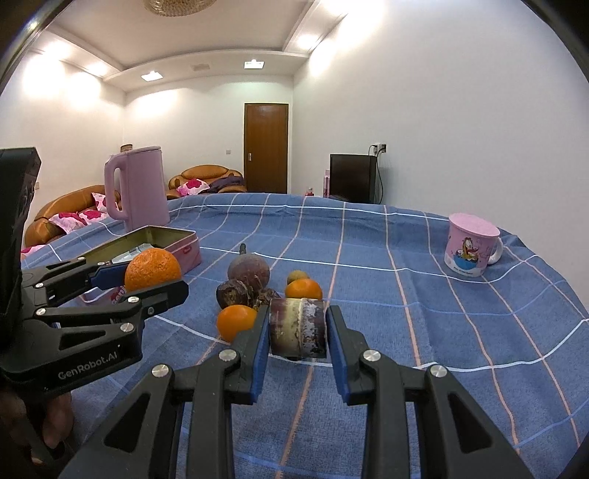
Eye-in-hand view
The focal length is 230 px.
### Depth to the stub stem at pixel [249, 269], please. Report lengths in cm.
Around 23.7 cm.

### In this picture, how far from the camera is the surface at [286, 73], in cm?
349.4 cm, roughly.

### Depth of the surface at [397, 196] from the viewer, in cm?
Depth: 148.9 cm.

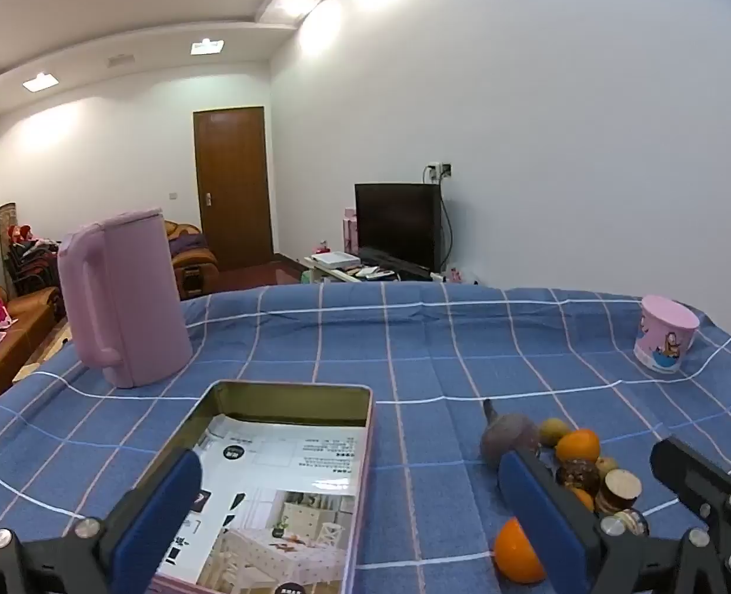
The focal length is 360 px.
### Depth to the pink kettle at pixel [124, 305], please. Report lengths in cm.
Around 36.0 cm.

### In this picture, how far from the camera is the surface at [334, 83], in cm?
255.3 cm, roughly.

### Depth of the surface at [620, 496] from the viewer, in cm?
Depth: 17.6 cm.

